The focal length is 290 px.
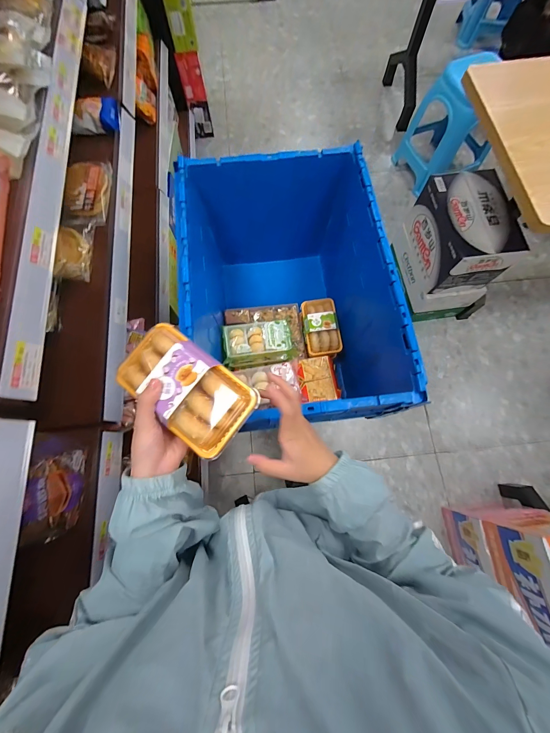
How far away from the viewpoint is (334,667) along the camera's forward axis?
0.173m

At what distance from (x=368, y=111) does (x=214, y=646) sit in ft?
8.880

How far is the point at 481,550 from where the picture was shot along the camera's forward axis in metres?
1.028

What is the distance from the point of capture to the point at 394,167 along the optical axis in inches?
75.42

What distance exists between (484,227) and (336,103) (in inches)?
64.09

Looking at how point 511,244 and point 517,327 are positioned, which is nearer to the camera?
point 511,244

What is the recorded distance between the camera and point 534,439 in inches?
53.75

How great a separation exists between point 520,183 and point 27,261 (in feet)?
3.714

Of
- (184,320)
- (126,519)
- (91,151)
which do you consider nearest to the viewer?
(126,519)

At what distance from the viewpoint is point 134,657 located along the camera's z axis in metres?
0.207

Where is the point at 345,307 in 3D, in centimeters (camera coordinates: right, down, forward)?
(19.6, -16.4, 80.7)

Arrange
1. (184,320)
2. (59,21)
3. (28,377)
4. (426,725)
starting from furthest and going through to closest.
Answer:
(59,21), (184,320), (28,377), (426,725)

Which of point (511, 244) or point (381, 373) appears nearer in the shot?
point (381, 373)

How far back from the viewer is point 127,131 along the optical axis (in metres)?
0.845

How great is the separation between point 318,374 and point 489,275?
37.93 inches

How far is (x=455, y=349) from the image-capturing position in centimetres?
142.6

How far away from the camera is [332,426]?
4.319ft

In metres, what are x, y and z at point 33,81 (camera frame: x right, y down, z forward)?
(-0.407, -0.480, 0.486)

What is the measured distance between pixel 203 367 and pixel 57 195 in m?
0.452

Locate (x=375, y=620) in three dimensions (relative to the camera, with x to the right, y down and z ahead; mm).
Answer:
(67, 170, 193)

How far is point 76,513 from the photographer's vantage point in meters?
0.515

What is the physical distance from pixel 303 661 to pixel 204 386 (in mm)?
229

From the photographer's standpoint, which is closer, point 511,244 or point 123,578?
point 123,578
